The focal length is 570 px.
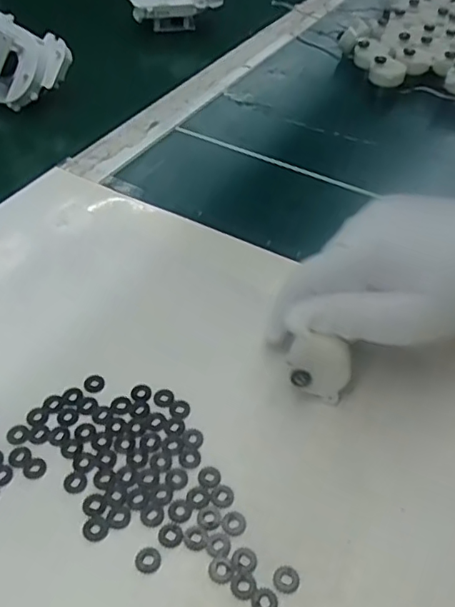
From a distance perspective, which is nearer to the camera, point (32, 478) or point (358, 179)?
point (32, 478)

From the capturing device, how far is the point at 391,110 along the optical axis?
1.658 ft

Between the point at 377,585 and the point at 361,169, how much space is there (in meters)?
0.31

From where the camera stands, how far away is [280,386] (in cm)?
30.5

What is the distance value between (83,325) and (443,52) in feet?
1.38

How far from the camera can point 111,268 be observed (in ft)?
1.20

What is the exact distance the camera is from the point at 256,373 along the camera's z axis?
1.018ft

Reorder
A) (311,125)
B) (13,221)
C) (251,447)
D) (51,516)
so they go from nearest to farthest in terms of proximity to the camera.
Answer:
(51,516) → (251,447) → (13,221) → (311,125)

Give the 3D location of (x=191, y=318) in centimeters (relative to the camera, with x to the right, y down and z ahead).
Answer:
(-2.1, 0.9, 33.6)

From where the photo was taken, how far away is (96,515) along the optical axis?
255 mm

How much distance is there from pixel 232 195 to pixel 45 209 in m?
0.13

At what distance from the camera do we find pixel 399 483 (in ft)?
0.88

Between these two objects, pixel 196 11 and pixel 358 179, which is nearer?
pixel 358 179

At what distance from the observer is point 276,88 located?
0.54m

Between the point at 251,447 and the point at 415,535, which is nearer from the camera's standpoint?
the point at 415,535

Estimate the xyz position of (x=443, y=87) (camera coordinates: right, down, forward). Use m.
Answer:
(0.191, -0.191, 0.508)

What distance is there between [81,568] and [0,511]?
0.05 m

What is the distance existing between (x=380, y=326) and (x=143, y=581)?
0.16 metres

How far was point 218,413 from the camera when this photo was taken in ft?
0.96

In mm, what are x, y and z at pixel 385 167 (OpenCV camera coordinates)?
(124, -107, 451)

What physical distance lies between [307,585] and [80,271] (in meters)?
0.23

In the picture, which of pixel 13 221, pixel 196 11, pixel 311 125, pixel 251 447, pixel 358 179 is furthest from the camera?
pixel 196 11

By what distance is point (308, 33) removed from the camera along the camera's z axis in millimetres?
627
